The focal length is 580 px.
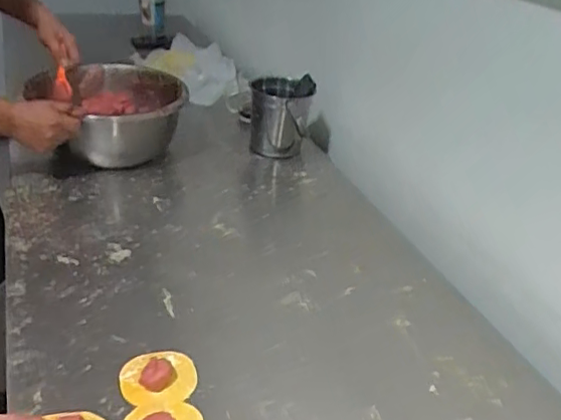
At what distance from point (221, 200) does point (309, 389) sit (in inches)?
15.05

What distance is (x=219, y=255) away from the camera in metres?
0.841

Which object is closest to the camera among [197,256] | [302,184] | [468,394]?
[468,394]

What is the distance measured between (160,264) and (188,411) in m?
0.241

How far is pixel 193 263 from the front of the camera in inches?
31.94

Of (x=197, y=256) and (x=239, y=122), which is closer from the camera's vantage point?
(x=197, y=256)

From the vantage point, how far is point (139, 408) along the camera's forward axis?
591 mm

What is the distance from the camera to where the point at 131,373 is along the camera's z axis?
63.6cm

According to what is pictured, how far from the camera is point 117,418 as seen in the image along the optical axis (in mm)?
594

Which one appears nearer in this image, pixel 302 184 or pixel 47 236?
pixel 47 236

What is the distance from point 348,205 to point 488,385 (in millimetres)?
387

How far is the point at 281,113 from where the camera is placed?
101.5 cm

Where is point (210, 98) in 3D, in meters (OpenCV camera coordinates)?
(-0.149, -0.236, 1.239)

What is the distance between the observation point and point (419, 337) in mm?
746

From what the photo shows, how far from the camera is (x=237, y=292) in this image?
2.540 ft

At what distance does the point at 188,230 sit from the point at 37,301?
0.235 m

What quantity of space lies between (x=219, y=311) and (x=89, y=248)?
8.30 inches

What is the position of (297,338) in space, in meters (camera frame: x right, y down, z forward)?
(0.020, 0.158, 0.719)

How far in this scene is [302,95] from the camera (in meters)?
1.009

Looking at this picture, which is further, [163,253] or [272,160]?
[272,160]

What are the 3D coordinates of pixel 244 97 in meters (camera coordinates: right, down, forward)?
(-0.073, -0.231, 1.200)

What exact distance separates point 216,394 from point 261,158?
0.502 metres

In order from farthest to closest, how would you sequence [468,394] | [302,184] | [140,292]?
1. [302,184]
2. [140,292]
3. [468,394]
